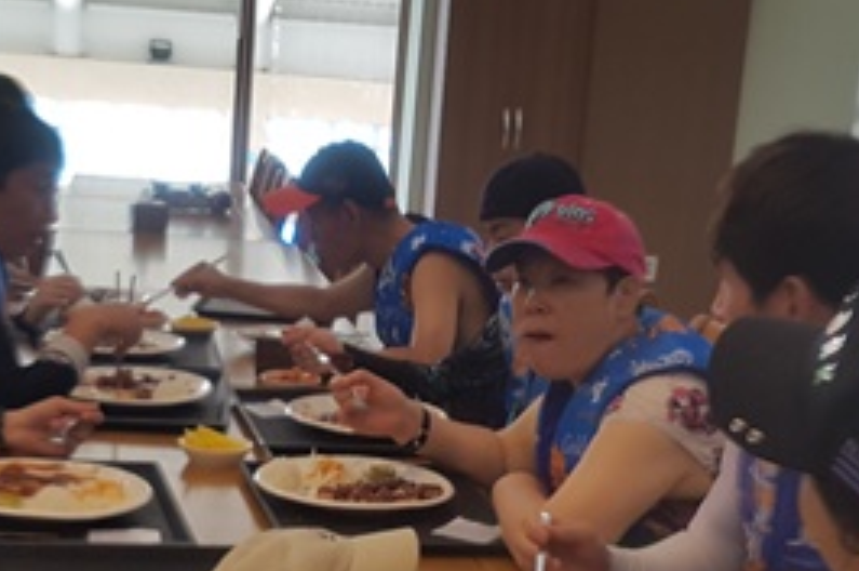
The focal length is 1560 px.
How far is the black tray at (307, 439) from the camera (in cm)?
246.8
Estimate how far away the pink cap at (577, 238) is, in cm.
217.0
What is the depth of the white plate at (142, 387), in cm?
263.0
